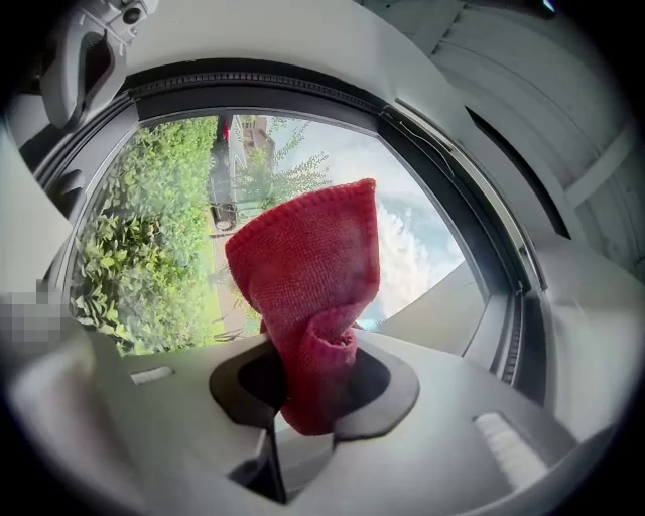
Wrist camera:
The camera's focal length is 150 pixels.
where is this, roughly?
Indoors, at a window
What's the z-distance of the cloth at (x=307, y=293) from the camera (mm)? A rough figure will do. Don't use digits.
Sixty-three millimetres
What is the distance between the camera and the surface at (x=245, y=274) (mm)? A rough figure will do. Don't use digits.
Sixty-four millimetres
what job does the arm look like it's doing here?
It looks like it's wiping the window glass with a cloth.
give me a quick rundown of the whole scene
A gripper is holding a folded red cloth up in front of a dark-framed window. Through the glass you can see green bushes, a vehicle and a partly cloudy sky. The view is turned sideways, with pale surfaces around the window.
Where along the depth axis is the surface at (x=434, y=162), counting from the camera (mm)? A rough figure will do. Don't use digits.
Three hundred ten millimetres
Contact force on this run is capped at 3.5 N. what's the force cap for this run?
3.5 N
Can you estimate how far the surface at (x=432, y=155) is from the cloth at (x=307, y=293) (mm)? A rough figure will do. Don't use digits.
Four hundred eighty millimetres
